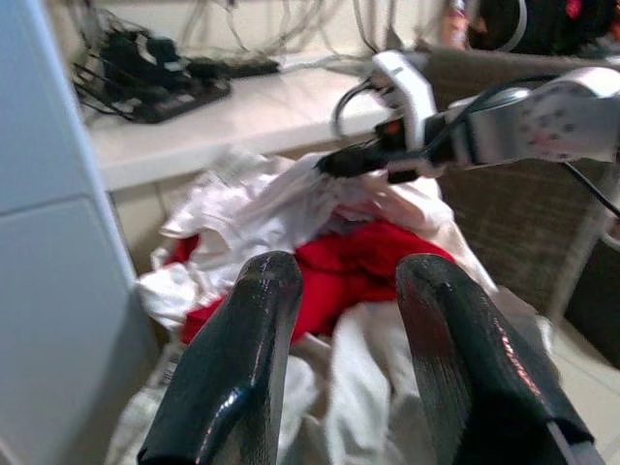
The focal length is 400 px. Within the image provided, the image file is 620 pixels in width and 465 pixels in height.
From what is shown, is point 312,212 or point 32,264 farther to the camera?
point 312,212

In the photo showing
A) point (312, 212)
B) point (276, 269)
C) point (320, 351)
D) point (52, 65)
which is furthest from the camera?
point (312, 212)

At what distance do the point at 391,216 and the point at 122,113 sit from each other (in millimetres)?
464

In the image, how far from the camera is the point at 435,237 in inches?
17.09

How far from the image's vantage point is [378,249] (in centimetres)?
40.6

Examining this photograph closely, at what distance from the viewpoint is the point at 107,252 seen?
29.3cm

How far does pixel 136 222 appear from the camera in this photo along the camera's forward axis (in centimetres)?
51.5

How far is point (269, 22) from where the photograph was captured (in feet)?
3.224

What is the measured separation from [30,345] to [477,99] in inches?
15.19

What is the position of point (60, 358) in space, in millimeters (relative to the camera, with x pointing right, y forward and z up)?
(-196, 304, -99)

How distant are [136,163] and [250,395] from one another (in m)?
0.490

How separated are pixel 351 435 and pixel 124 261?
0.684 ft

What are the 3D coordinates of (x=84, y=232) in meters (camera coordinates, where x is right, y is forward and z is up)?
(-0.161, 0.277, -0.001)

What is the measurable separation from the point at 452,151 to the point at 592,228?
0.297 meters

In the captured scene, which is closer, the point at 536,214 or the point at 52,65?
the point at 52,65

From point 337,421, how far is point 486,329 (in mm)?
220

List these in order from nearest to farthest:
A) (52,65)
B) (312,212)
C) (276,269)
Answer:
(276,269), (52,65), (312,212)

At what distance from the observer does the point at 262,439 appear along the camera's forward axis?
0.216 ft

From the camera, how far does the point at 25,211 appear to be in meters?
0.251

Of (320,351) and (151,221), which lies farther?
(151,221)

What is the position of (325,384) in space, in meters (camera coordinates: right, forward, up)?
(0.009, 0.300, -0.116)

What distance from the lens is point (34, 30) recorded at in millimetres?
222

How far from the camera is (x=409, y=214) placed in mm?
426
